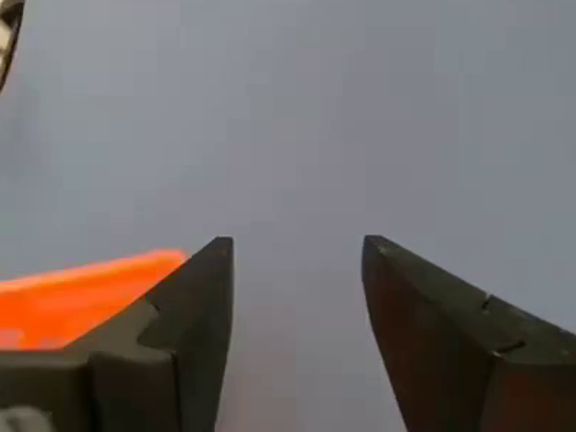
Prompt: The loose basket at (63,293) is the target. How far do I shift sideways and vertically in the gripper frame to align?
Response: Left: 11.1 centimeters, down: 9.1 centimeters.

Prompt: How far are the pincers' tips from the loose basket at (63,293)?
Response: About 18.3 centimeters.

